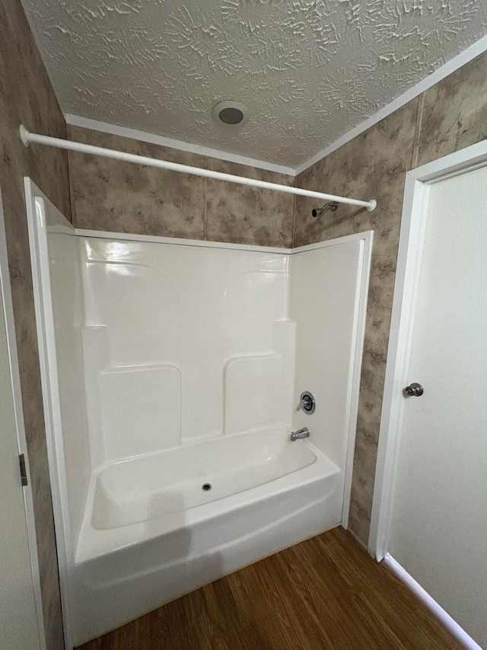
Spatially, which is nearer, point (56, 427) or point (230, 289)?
point (56, 427)

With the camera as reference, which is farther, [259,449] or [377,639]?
[259,449]

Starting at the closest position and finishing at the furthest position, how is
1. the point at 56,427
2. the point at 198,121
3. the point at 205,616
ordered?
the point at 56,427 < the point at 205,616 < the point at 198,121

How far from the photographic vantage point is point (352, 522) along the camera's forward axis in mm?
1557

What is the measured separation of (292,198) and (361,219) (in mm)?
742

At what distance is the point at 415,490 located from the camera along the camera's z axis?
1.27m

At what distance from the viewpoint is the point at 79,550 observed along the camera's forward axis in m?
1.06

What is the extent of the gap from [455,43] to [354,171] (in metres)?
0.56

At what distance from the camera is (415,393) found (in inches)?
48.5

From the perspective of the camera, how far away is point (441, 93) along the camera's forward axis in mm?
1050

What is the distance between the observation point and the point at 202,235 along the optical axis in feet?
5.69

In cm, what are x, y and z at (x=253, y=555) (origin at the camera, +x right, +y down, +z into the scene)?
(6, 125, 138)

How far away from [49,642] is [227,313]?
1616 mm

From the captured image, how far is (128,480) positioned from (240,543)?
804mm

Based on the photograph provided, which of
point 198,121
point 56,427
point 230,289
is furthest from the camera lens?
point 230,289

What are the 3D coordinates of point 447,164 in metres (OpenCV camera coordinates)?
(0.83, -0.65, 1.03)

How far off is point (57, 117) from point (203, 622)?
95.4 inches

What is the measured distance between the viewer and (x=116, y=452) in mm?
1639

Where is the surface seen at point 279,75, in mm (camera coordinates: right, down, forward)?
(155, -1070, 1090)

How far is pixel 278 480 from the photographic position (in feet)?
4.74

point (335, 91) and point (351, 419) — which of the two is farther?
point (351, 419)

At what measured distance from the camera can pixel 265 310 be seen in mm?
1982

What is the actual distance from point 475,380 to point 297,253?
4.25 ft
